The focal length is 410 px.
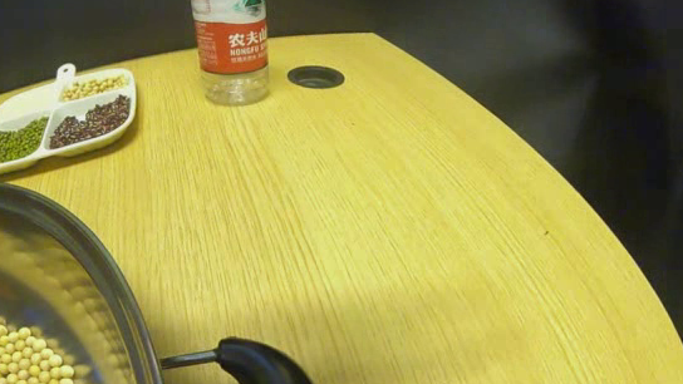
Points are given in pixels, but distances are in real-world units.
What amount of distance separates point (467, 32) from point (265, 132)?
403mm

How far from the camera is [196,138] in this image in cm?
27.0

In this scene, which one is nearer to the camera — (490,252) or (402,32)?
(490,252)

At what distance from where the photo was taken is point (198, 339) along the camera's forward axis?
0.494 ft

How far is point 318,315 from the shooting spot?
0.554 ft

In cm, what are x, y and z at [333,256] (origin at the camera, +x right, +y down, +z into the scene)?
(-0.4, 3.6, 19.8)

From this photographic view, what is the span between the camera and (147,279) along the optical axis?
0.564 feet

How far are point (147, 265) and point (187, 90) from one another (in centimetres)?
21.4

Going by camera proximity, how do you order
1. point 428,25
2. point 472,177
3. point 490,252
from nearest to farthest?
point 490,252 < point 472,177 < point 428,25

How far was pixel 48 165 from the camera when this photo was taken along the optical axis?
23.5 cm

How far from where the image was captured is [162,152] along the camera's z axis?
0.254m

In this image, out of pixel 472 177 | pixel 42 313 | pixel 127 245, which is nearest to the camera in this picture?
pixel 42 313

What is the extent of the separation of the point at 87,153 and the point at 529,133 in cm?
60.4

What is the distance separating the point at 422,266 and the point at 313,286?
0.059 meters

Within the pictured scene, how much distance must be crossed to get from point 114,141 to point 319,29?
1.048 feet

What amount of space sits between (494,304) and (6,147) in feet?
1.186

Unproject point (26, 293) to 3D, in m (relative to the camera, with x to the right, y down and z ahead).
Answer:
(-0.136, 0.048, 0.130)

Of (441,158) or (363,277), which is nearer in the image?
(363,277)

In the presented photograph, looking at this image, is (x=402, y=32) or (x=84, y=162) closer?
(x=84, y=162)

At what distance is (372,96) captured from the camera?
347mm

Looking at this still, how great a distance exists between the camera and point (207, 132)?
0.277 m

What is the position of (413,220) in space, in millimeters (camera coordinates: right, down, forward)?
(42, 17, 227)

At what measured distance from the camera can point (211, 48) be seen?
0.921 ft
